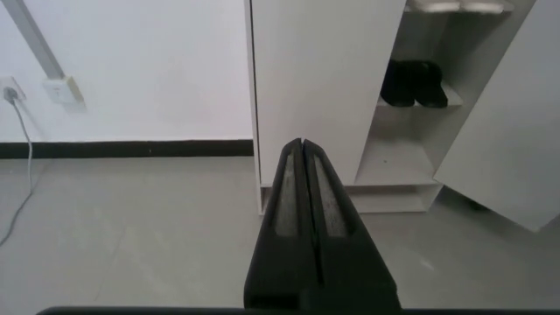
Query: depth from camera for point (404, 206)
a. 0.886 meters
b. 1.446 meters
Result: a.
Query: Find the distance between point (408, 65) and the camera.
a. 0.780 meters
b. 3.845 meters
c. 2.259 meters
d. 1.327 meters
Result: a.
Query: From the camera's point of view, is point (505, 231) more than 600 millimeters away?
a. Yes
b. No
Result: a.
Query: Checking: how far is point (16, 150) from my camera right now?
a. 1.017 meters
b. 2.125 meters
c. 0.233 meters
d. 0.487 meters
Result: a.
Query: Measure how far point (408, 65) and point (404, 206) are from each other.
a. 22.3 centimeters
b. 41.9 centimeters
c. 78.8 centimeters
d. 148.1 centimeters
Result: b.
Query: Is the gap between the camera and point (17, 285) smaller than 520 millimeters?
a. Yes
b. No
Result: b.
